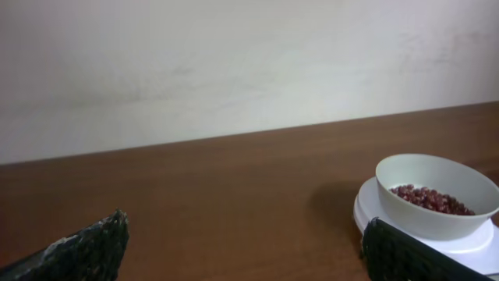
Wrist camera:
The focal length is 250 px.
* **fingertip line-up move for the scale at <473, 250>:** 24 cm right and 15 cm down.
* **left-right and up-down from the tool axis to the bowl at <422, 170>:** 23 cm right and 11 cm down.
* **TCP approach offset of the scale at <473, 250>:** 12 cm.
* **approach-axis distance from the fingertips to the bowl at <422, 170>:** 22 cm.
